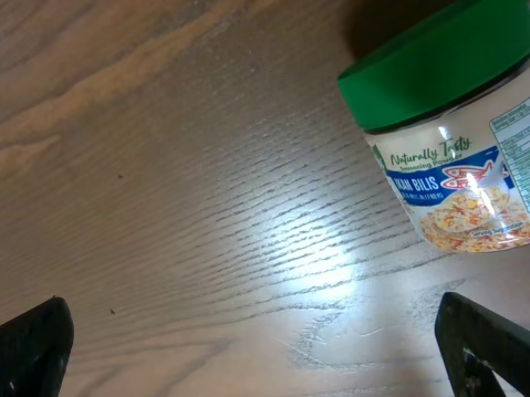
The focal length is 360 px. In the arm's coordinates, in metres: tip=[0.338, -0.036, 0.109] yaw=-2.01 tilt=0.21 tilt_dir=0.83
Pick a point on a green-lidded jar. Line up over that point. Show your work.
Green-lidded jar: at (456, 97)
Going straight down, the gripper lands at: (292, 183)
Gap right in the image ≈ 0.055 m
Gap up in the image ≈ 0.056 m
Image right, in the arm's axes = (cos(yaw), sin(yaw)) = (cos(-2.01), sin(-2.01)) = (-0.425, -0.905)
Image up, in the arm's axes = (-sin(yaw), cos(yaw)) = (0.905, -0.425)
Move = gap right · image right + gap up · image up = 0.055 · (-0.425, -0.905) + 0.056 · (0.905, -0.425) = (0.027, -0.074) m
Target = tip + move = (0.338, -0.036) + (0.027, -0.074) = (0.365, -0.110) m
Distance to move = √(0.027² + (-0.074)²) = 0.079 m
Lined up to begin with (within 0.02 m)? 0.079 ≥ 0.02, so no
